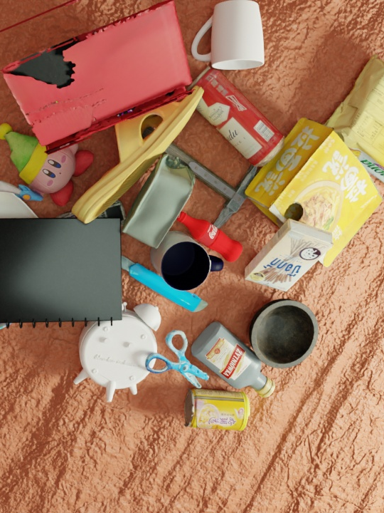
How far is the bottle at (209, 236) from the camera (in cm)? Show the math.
Edge pixels: (179, 215), (239, 256)
Real size across the line of sight ≈ 11.9 cm
Size in the image = √((239 - 179)² + (256 - 215)²) = 73 px
Focal length ≈ 650 px
Distance = focal length · real size / size in the image = 650 · 11.9 / 73 = 106.0 cm
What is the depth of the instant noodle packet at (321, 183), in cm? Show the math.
Edge pixels: (284, 138), (372, 213)
Real size across the line of sight ≈ 19.3 cm
Size in the image = √((372 - 284)² + (213 - 138)²) = 116 px
Distance = focal length · real size / size in the image = 650 · 19.3 / 116 = 108.1 cm
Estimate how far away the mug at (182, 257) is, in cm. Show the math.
Edge pixels: (161, 240), (204, 280)
Real size across the line of sight ≈ 9.4 cm
Size in the image = √((204 - 161)² + (280 - 240)²) = 59 px
Distance = focal length · real size / size in the image = 650 · 9.4 / 59 = 103.6 cm
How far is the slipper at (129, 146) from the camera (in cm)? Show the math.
Edge pixels: (198, 86), (76, 216)
Real size across the line of sight ≈ 26.4 cm
Size in the image = √((198 - 76)² + (216 - 86)²) = 178 px
Distance = focal length · real size / size in the image = 650 · 26.4 / 178 = 96.4 cm
